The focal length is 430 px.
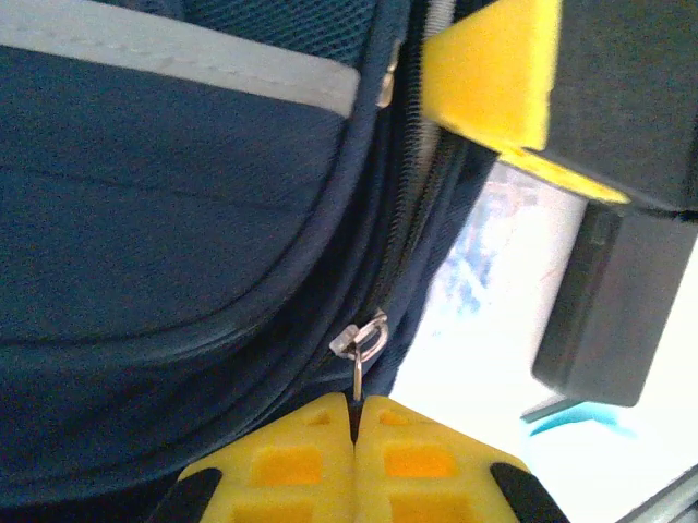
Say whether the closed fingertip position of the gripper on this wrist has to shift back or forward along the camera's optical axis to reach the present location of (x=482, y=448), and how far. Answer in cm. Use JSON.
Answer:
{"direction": "back", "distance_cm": 2.5}

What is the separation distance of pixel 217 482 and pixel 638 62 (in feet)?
0.352

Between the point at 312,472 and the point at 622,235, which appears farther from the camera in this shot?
the point at 622,235

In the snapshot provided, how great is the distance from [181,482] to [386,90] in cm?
9.4

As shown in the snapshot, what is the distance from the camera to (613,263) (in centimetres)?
23.7

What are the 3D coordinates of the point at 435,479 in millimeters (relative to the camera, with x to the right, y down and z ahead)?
(12, 31, 60)

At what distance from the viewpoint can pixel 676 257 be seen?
0.841ft

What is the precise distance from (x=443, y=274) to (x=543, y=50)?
0.147 metres

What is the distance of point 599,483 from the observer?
11.96 inches

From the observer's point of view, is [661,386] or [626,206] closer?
[626,206]

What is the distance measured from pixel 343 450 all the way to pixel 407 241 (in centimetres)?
5.1

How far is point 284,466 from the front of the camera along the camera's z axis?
0.073 metres

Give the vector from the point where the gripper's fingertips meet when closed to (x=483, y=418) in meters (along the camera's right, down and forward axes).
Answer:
(0.078, 0.059, 0.160)

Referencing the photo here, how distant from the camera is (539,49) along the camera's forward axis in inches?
3.35

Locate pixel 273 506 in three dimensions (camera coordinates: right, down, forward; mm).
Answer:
(-11, 34, 59)

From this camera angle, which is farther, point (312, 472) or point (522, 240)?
point (522, 240)

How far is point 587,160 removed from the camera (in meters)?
0.089

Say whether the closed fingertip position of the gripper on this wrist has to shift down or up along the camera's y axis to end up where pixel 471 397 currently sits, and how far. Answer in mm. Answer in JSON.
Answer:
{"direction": "down", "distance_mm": 44}

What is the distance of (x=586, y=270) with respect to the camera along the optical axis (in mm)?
244

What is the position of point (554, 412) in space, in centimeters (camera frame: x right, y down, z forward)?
(13.0, 9.6, 27.0)

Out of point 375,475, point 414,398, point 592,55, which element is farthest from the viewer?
point 414,398

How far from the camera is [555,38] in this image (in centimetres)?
8.5

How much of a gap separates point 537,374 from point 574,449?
60mm

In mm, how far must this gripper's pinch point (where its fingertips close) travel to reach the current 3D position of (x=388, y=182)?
55

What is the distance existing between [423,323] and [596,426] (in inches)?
5.60

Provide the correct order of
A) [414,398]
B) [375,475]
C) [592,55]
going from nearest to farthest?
[375,475]
[592,55]
[414,398]

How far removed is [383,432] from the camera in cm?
7.4
